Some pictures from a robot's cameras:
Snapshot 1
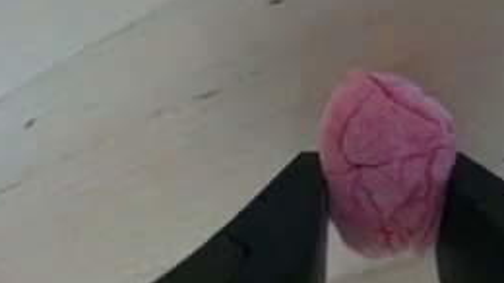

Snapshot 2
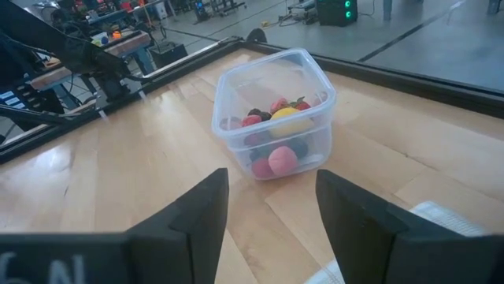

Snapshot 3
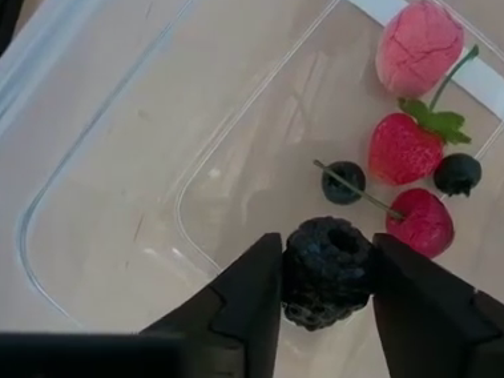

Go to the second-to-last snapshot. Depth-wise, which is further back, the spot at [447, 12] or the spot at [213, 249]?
the spot at [447, 12]
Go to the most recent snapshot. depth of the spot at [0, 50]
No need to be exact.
around 16 centimeters
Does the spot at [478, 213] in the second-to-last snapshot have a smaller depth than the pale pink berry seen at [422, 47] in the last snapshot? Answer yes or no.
no
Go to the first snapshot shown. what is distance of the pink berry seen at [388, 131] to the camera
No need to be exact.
around 10 centimeters
